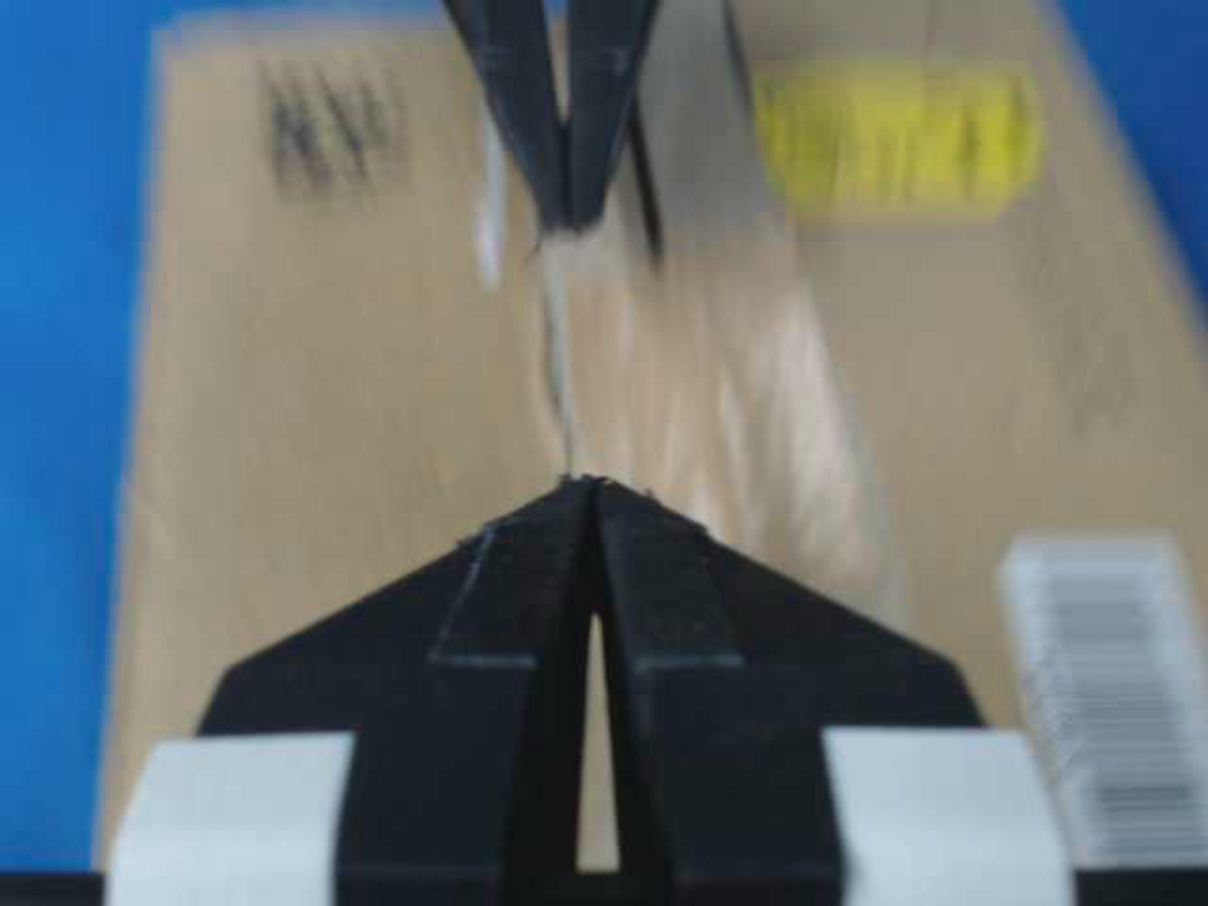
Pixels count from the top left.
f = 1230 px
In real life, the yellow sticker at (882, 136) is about 6.4 cm long.
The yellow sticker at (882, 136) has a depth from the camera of 26.8 cm.
